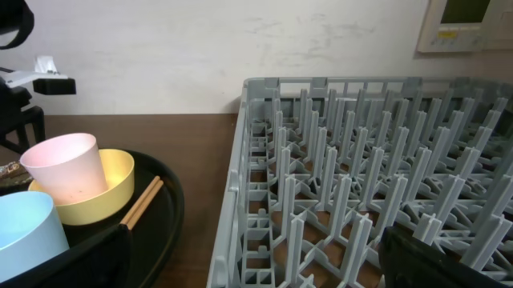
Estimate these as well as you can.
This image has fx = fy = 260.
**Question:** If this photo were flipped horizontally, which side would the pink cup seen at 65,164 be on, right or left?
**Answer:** right

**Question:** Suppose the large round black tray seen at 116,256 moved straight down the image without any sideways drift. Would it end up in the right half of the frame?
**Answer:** no

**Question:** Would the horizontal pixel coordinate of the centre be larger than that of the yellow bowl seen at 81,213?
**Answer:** yes

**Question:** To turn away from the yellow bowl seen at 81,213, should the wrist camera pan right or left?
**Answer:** right

